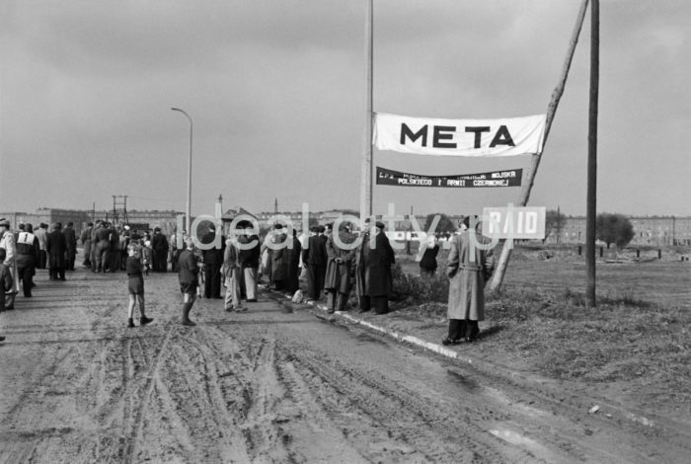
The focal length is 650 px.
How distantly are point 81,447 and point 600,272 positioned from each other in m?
33.9

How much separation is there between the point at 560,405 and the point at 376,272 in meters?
6.40

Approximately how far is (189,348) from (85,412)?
11.4 feet

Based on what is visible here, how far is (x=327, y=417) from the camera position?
610 cm

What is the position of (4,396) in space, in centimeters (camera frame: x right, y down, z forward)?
(-356, 172, 681)

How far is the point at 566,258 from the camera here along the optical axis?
183 feet

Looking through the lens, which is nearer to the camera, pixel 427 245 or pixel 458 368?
pixel 458 368

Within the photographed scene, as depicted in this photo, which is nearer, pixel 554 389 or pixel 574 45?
pixel 554 389

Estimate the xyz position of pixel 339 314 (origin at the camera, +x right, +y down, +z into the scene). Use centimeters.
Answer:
(-13, 172, 1364)

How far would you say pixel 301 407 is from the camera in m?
6.44

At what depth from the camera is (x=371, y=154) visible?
15094mm

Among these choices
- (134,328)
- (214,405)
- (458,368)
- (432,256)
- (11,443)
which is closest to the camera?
(11,443)

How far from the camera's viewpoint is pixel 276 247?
57.2 feet

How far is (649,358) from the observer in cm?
793

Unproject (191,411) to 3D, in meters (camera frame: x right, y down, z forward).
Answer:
(-1.49, 1.73, 6.29)

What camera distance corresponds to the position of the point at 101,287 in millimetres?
19516

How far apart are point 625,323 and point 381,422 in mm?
5789

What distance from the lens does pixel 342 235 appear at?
545 inches

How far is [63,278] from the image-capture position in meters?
21.7

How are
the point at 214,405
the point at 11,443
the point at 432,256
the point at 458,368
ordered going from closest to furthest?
1. the point at 11,443
2. the point at 214,405
3. the point at 458,368
4. the point at 432,256

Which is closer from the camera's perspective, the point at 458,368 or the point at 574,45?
the point at 458,368

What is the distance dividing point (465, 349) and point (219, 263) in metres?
9.17

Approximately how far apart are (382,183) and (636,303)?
5825mm
